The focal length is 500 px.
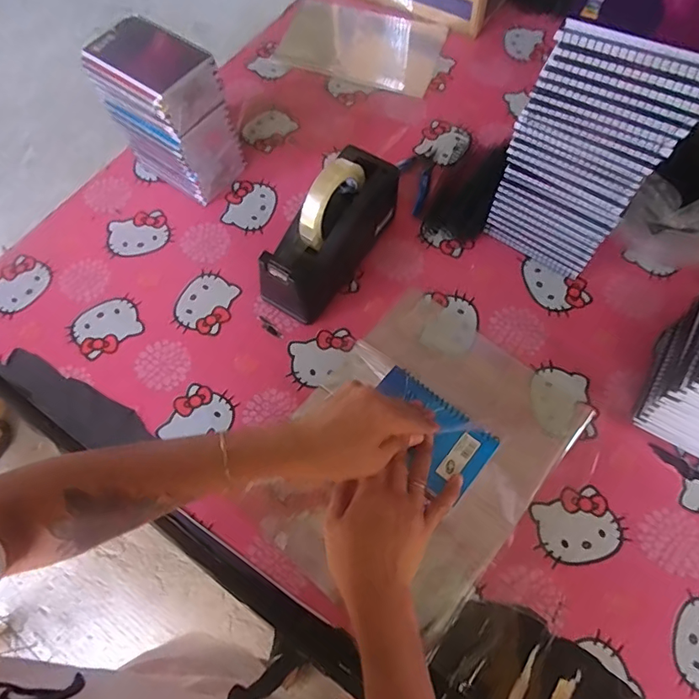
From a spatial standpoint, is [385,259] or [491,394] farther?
[385,259]

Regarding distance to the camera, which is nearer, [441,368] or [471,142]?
[441,368]

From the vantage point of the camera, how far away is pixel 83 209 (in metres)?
0.687

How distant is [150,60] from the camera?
0.614 m

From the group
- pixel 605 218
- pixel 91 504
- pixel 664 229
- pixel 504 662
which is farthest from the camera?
pixel 664 229

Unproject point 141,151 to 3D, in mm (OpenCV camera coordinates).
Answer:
(-289, -276, 691)

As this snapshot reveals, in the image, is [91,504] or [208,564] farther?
[208,564]

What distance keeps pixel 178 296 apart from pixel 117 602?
3.496 ft

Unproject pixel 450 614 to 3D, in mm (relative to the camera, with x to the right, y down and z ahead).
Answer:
(95, 248, 464)

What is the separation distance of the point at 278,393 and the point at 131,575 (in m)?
1.088

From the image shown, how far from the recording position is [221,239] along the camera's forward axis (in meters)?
0.670

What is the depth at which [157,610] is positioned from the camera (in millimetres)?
1271

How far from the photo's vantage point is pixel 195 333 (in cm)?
61.2

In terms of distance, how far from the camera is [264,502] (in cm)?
52.4

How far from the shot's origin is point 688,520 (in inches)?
19.92

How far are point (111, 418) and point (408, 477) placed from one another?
34.1cm

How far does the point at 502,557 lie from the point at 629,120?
42.2cm

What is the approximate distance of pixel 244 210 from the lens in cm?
68.8

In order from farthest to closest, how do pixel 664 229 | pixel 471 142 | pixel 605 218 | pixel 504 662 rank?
pixel 471 142
pixel 664 229
pixel 605 218
pixel 504 662

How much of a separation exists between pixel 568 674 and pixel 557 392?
27.4cm

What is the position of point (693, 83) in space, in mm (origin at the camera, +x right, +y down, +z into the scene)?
(265, -205, 383)

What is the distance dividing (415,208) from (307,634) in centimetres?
52.9

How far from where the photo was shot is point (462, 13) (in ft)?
2.665
